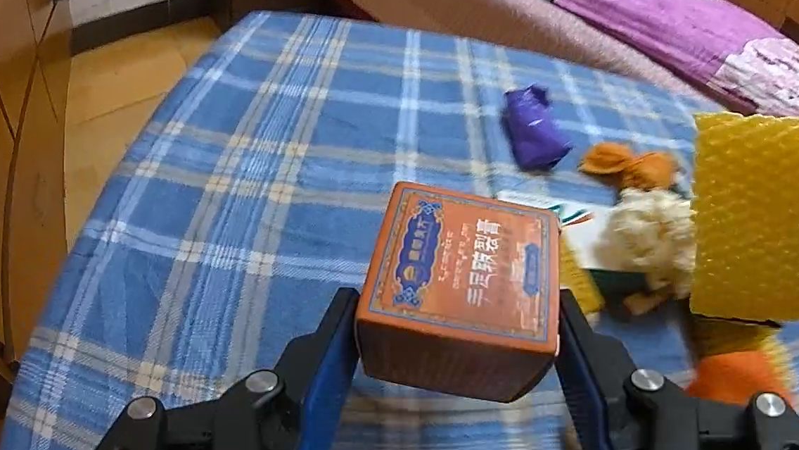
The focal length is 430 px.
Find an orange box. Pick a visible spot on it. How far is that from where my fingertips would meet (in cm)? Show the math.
Where the fingertips would meet: pixel (458, 299), depth ≈ 13.1 cm
Orange box: pixel (458, 304), depth ≈ 9.5 cm
Forward = object depth − fingertip depth = 9.5 − 13.1 = -3.6 cm
Right of the fingertips ≈ 0.0 cm
Down from the fingertips ≈ -0.8 cm
Total distance = √(forward² + right² + down²) = √((-3.6)² + 0.0² + (-0.8)²) = 3.7 cm
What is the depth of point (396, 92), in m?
0.319
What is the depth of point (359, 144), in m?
0.264
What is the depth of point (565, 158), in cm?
30.5
